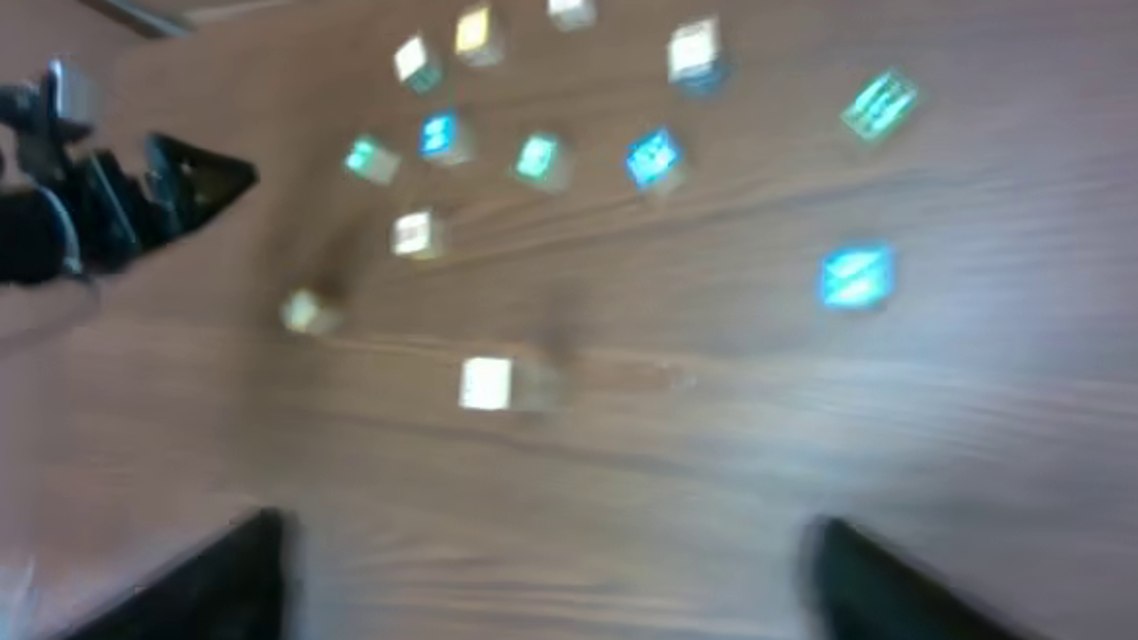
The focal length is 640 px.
Would an on-camera flash light the green-faced cube seen at column 371, row 163 less strongly than the blue-faced cube seen at column 858, row 267? -> yes
Towing the blue-faced cube seen at column 858, row 267 and the green-faced cube seen at column 371, row 163 away from the lens together, is the blue-faced cube seen at column 858, row 267 the trailing one? -> yes
Along the camera's left-right direction, which way would the blue-faced cube seen at column 858, row 267 have to move to get farther from the green-marked cube seen at column 541, row 169: right or left? -> right
Were the photo reflected across its vertical midline, where would the green-faced cube seen at column 371, row 163 end up, left or right? -> right
Of left or right, which half of the picture contains the green-faced cube seen at column 371, row 163? -> left
If the blue-faced cube seen at column 858, row 267 were nudged slightly to the left from the camera's view, would the blue-faced cube seen at column 858, row 267 and the green-marked cube seen at column 541, row 169 end up closer together or further apart? -> closer together
